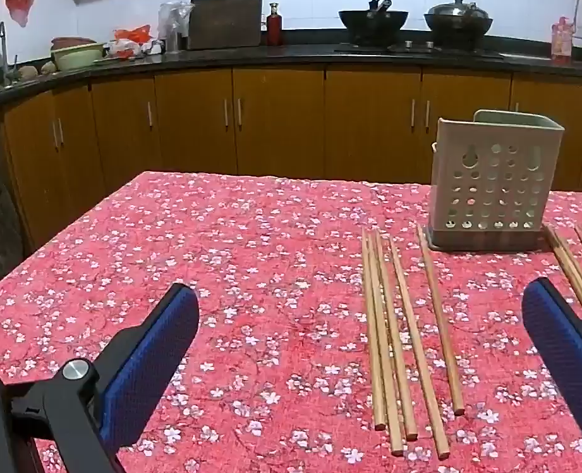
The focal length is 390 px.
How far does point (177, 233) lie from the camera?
462mm

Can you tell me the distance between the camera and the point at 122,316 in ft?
1.073

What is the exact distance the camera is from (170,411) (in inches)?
9.49

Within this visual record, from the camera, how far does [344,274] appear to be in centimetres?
37.8

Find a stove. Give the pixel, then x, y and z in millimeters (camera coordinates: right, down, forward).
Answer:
(412, 49), at (497, -785, 1446)

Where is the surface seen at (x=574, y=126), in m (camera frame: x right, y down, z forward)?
(1.208, -0.438, 1.300)

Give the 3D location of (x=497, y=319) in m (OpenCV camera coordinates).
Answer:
(0.170, 0.076, 0.294)

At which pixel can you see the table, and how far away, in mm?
(211,267), 397 mm

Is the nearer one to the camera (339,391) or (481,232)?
(339,391)

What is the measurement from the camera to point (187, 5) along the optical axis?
5.958ft

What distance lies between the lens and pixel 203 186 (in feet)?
1.915

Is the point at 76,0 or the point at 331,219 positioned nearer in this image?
the point at 331,219

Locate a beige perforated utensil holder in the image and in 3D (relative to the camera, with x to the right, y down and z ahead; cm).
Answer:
[493,185], at (20.4, -4.7, 35.3)

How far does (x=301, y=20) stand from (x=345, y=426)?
2.009 meters

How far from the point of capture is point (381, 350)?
0.925ft

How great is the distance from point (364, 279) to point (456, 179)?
5.32 inches

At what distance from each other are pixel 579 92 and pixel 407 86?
774mm

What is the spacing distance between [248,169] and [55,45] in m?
1.492

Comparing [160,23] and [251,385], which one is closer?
[251,385]

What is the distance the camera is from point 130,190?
22.78 inches
